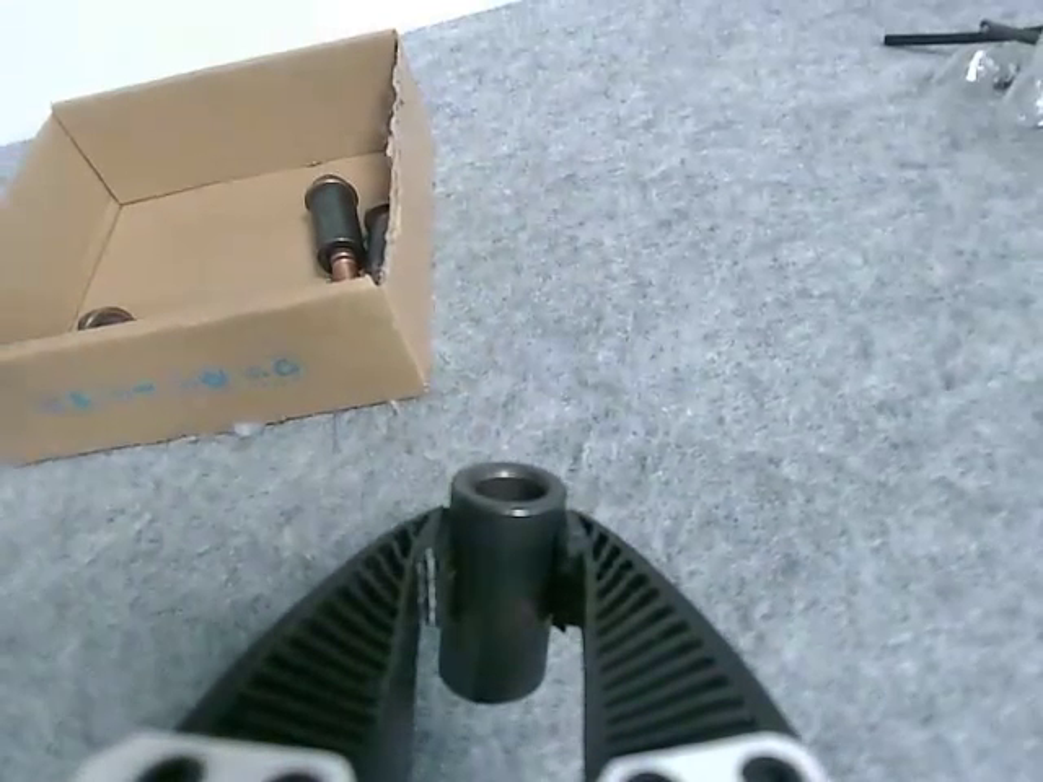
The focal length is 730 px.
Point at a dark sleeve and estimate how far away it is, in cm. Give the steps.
Location: (502, 595)
Opposite edges: (476, 700), (511, 463)
Apparent span = √((511 − 476)² + (700 − 463)²) = 240 px
Actual span ≈ 4.2 cm
Distance from the camera = focal length × actual span / apparent span = 730 × 4.2 / 240 = 12.8 cm
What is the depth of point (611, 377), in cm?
23.2
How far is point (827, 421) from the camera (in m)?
0.210
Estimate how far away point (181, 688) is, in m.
0.194
